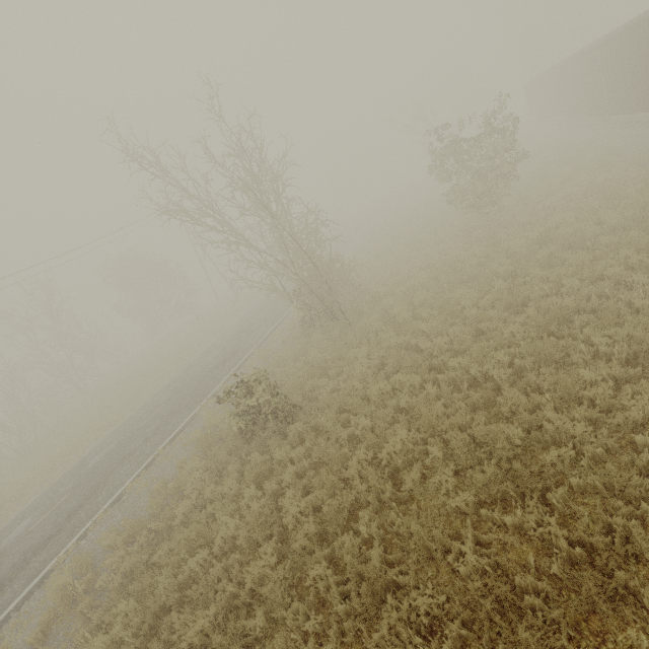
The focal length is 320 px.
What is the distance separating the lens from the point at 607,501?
473 centimetres

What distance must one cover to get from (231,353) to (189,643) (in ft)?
47.8

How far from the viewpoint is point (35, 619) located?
8195mm

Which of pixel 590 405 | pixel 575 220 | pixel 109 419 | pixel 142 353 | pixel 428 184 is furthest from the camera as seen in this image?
pixel 428 184

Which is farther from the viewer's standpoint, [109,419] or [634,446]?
[109,419]

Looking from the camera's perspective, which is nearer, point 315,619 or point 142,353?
point 315,619

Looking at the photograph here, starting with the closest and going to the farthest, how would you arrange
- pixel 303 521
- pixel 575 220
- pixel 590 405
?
1. pixel 590 405
2. pixel 303 521
3. pixel 575 220

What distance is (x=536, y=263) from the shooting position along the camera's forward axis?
1123cm

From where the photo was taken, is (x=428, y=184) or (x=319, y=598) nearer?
(x=319, y=598)

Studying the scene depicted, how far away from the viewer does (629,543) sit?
167 inches

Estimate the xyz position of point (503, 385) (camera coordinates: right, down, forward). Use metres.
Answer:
(4.09, 1.40, 7.41)

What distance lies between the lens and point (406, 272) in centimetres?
1731

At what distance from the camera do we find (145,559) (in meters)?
7.74

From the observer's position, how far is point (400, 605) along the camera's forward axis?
171 inches

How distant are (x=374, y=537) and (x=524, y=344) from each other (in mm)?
5759

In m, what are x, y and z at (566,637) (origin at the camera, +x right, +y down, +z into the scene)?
(2.78, 3.59, 3.73)

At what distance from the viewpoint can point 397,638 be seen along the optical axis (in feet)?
15.0

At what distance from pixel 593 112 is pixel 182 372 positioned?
31726 millimetres

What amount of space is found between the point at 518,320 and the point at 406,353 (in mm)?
3155

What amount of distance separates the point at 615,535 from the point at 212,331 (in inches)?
1097
